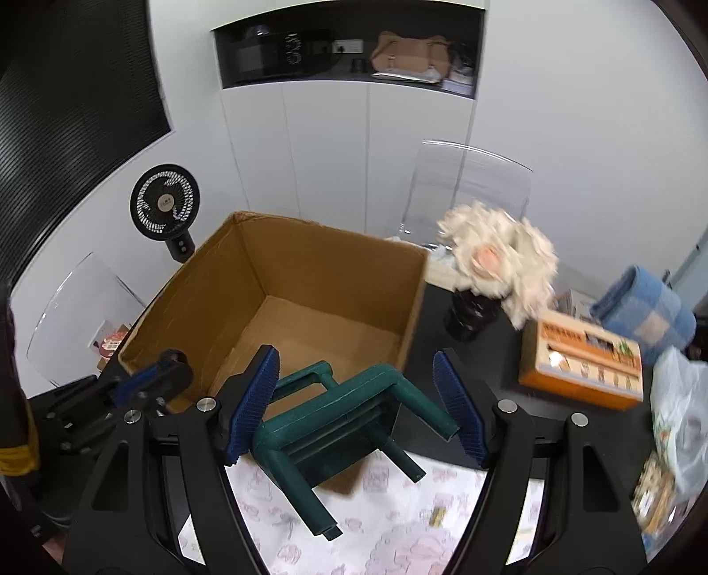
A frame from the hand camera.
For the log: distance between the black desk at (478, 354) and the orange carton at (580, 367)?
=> 20.9 cm
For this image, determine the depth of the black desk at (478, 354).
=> 45.5 cm
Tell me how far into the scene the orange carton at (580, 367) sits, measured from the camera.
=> 34.8 cm
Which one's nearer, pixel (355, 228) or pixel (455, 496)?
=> pixel (455, 496)
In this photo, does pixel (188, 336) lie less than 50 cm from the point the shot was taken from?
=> yes
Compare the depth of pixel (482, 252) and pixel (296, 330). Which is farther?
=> pixel (296, 330)
